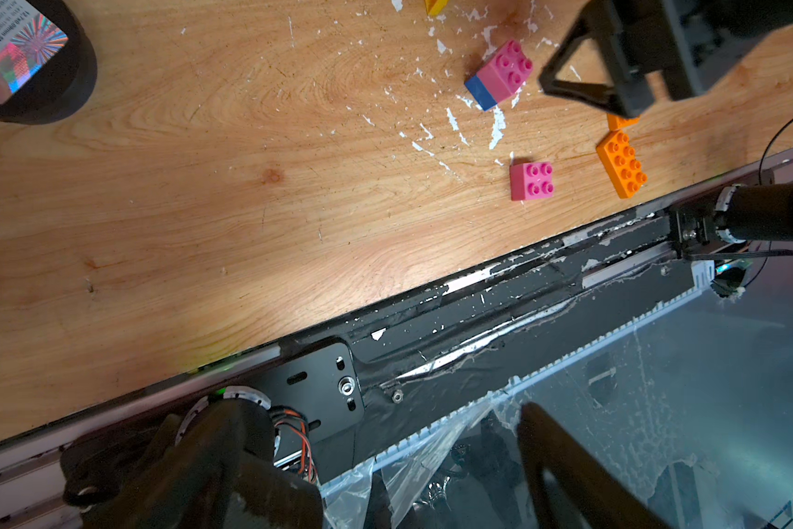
To bring the jaws onto the single pink brick vertically in the wrist view, the gripper should travel 0.7cm up.
Only counting the approach direction, the single pink brick is forward of the fingertip plane by 21.6cm.
Seen from the wrist camera, the single pink brick is offset from the fingertips by 14.1cm right.
